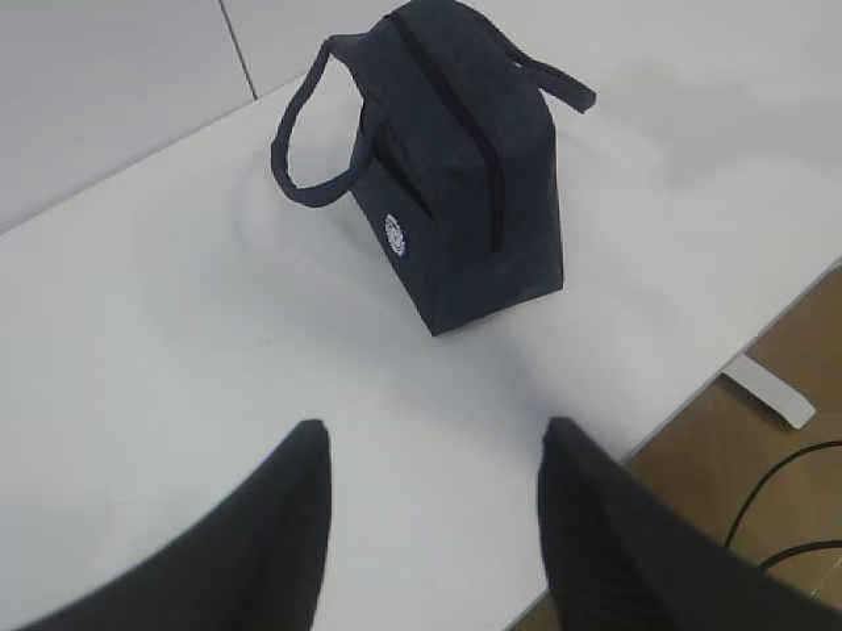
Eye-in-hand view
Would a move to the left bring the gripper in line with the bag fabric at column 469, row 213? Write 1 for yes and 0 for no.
0
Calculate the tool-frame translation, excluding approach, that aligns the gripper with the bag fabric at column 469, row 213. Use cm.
2.8 cm right, then 3.4 cm down
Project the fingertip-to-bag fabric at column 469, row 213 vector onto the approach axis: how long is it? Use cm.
33.1 cm
